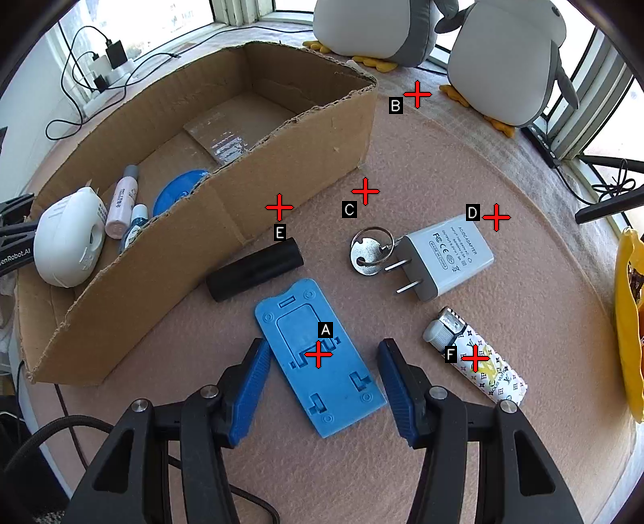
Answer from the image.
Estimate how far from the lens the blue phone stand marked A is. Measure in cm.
about 11.8 centimeters
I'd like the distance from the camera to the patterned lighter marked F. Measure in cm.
about 11.1 centimeters
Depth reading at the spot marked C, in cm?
about 15.4 centimeters
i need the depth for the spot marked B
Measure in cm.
about 20.4 centimeters
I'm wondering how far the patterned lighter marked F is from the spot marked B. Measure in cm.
about 26.5 centimeters
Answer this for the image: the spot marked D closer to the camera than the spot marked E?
no
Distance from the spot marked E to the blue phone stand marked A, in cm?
about 7.9 centimeters
